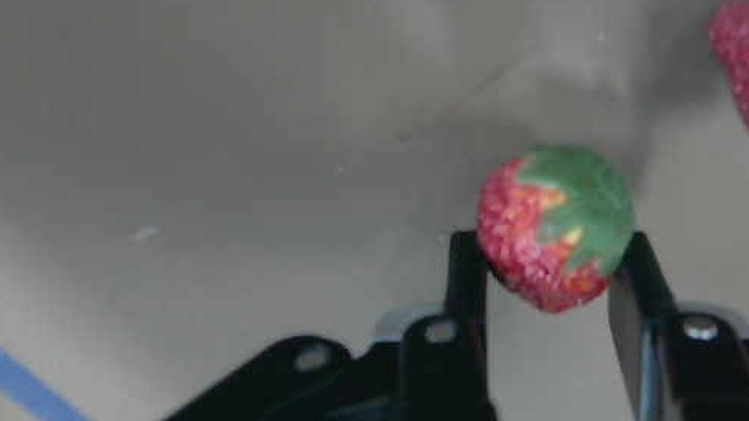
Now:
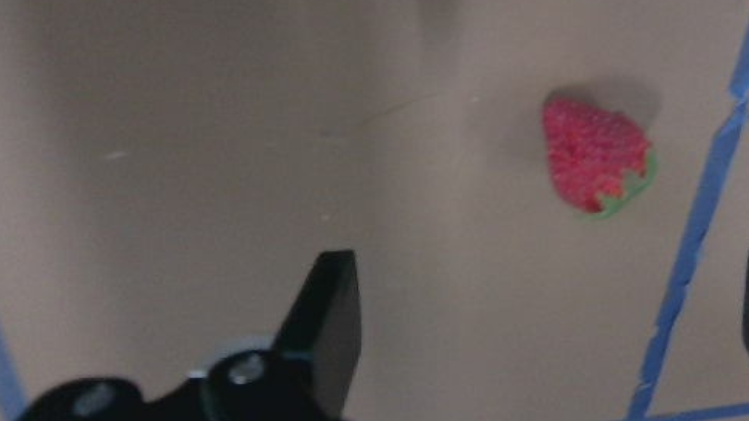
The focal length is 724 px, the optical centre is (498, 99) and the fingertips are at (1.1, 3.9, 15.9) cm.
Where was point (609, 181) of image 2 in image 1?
out of view
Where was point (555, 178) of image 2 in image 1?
out of view
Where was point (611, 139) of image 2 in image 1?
out of view
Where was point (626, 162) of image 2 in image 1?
out of view
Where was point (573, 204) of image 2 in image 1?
out of view
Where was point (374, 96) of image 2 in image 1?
[455, 70]
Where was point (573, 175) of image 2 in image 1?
out of view
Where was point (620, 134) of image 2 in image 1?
out of view
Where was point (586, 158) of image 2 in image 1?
out of view
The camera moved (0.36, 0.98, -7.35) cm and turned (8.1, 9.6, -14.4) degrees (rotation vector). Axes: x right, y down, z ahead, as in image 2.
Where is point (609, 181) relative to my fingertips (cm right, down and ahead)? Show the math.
Same point in image 1: out of view, so can't triangulate
Depth ≈ 20.3 cm
Right of the camera = (x - centre x) * depth / focal length = (609 - 498) * 20.3 / 724 = 3.1 cm
Down from the camera = (y - centre y) * depth / focal length = (181 - 99) * 20.3 / 724 = 2.3 cm
Offset = (right, down, depth) - fingertips = (3.1, 2.3, 20.3) - (1.1, 3.9, 15.9) = (2.0, -1.6, 4.4) cm
Would the fingertips close on that exact spot? no
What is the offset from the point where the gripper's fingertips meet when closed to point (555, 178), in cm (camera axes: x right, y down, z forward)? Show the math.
Same point in image 1: out of view, so can't triangulate
Depth ≈ 21.2 cm
Right of the camera = (x - centre x) * depth / focal length = (555 - 498) * 21.2 / 724 = 1.7 cm
Down from the camera = (y - centre y) * depth / focal length = (178 - 99) * 21.2 / 724 = 2.3 cm
Offset = (right, down, depth) - fingertips = (1.7, 2.3, 21.2) - (1.1, 3.9, 15.9) = (0.6, -1.6, 5.3) cm
Would the fingertips close on that exact spot? no
